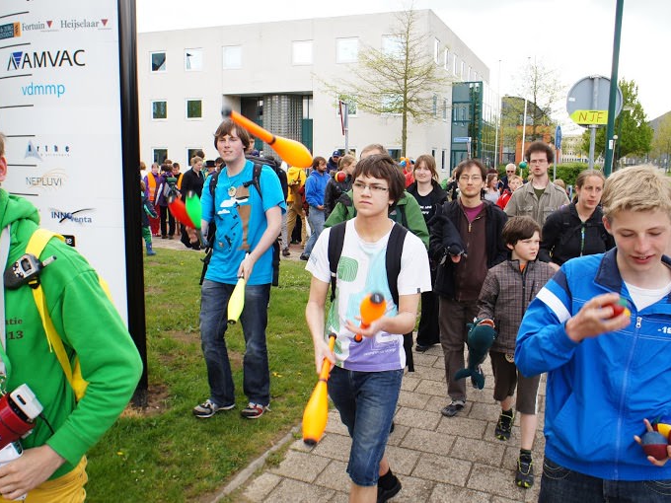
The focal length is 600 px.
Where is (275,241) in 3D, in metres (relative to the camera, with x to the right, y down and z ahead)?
(-0.47, -0.08, 4.69)

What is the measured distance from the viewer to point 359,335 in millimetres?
2557

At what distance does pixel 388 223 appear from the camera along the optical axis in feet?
10.6

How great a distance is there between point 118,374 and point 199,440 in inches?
103

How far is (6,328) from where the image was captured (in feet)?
6.08

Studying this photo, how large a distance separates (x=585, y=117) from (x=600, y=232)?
5.80 meters

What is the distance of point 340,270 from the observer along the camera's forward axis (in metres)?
3.20

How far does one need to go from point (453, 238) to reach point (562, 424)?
284cm

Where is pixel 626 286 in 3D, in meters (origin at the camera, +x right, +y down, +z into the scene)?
(1.07, 0.13, 2.26)

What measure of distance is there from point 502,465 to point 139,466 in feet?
8.21

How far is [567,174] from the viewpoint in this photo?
112 ft

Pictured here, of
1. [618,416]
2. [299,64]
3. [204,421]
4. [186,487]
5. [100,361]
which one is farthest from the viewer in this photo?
[299,64]

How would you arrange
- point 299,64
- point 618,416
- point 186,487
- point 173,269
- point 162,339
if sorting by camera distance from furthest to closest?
point 299,64 > point 173,269 > point 162,339 > point 186,487 > point 618,416

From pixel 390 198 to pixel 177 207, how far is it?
103 inches

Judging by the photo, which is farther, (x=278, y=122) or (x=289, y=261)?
(x=278, y=122)

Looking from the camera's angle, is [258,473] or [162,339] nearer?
[258,473]

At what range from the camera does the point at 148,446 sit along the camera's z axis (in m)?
4.17

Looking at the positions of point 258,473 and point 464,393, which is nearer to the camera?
point 258,473

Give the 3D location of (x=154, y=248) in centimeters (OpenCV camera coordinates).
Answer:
(-445, -9, 1455)

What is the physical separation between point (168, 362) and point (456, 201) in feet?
10.6

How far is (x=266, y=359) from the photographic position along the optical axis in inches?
189

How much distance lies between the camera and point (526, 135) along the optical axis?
4691cm

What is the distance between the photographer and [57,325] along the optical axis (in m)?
1.89
